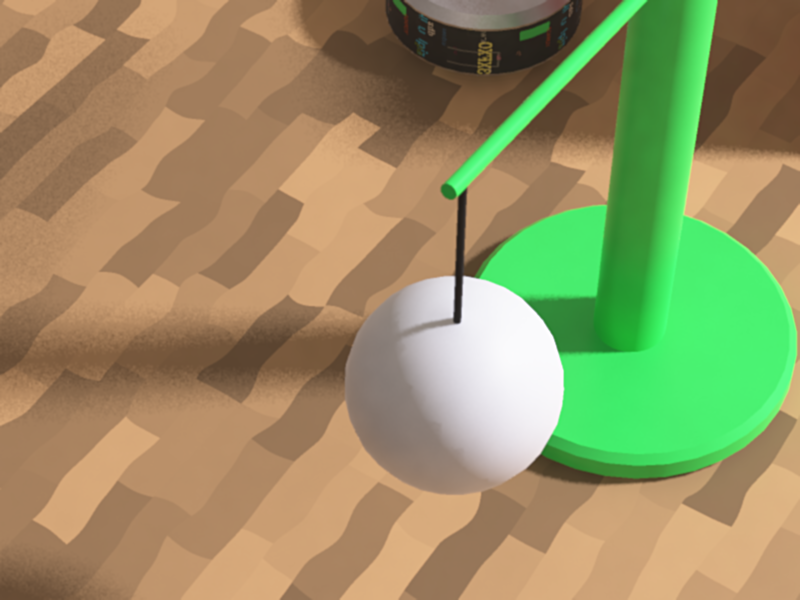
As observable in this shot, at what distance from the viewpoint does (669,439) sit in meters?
0.811

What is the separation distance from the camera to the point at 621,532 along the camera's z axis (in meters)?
0.802

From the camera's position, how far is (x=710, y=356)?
0.835 metres

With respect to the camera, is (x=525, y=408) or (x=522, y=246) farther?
(x=522, y=246)

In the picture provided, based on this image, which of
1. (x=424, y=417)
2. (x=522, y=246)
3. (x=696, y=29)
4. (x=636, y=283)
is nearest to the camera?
(x=424, y=417)

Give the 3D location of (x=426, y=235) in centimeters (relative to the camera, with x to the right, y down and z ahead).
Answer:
(1.1, -2.6, 89.1)

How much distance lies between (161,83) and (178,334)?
5.37 inches

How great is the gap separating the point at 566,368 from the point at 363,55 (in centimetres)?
19.6

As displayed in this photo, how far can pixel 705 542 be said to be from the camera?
2.622 feet

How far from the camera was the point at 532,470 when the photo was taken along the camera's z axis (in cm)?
81.9

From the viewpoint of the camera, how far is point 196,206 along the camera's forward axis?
2.953 feet

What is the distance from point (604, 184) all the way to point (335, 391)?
5.94 inches

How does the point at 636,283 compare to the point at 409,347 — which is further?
the point at 636,283

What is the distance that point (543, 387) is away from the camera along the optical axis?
0.662m

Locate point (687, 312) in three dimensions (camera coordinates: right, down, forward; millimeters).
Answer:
(109, 5, 849)

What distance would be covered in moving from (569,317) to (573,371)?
2.6 cm

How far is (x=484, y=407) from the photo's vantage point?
2.134 ft

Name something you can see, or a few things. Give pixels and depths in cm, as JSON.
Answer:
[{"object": "ball", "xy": [453, 386], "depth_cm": 64.9}]
